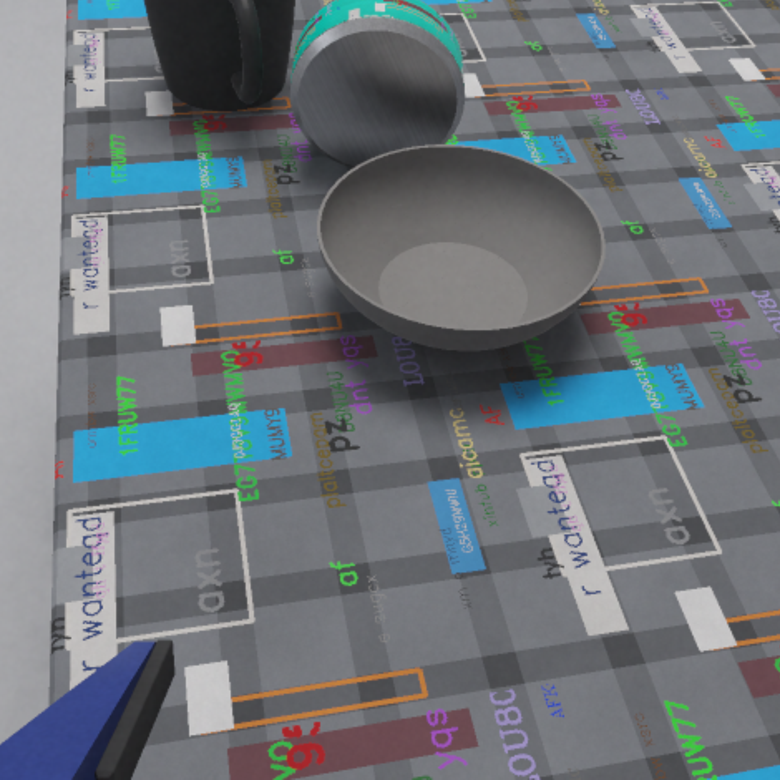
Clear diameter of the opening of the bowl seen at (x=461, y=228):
12.1 cm
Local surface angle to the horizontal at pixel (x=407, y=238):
37 degrees
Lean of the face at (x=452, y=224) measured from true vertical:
51 degrees
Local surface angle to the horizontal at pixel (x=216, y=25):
86 degrees
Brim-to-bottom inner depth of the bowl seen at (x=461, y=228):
3.6 cm
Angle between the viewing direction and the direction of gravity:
42 degrees
